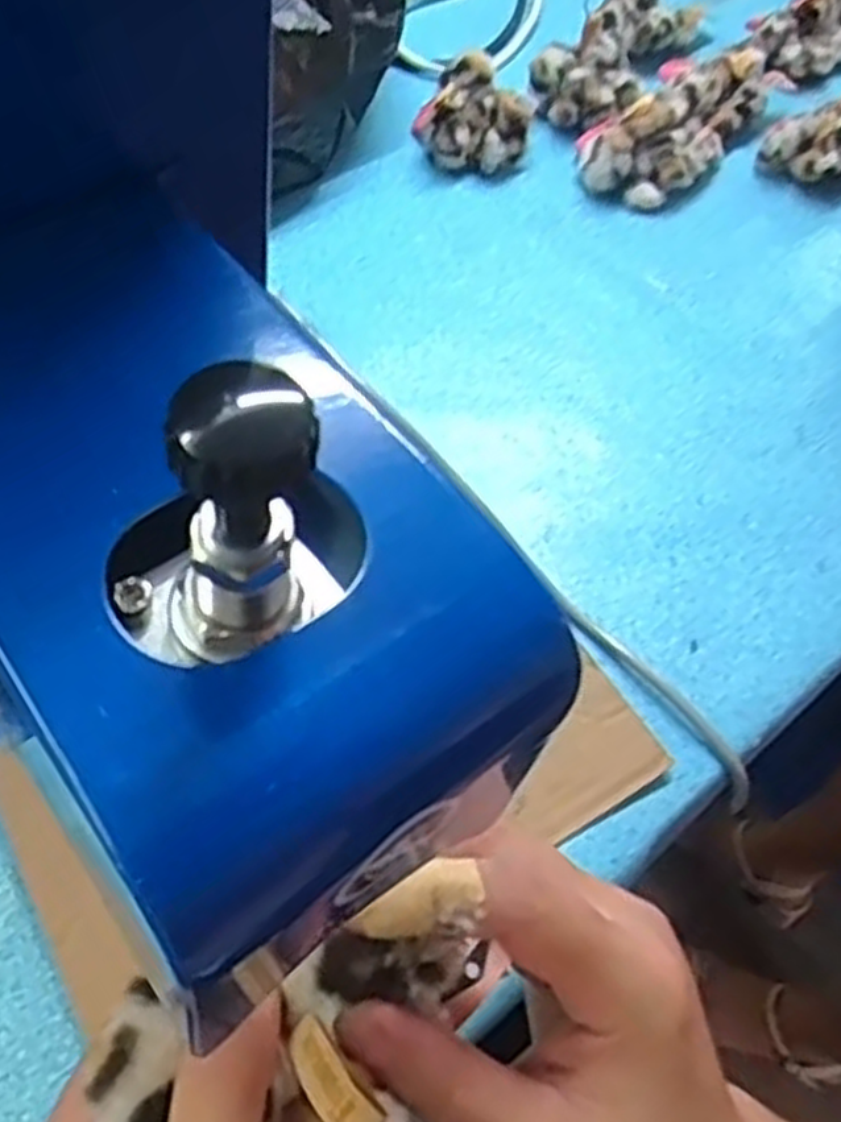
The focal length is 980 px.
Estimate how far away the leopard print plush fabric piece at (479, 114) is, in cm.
71.9
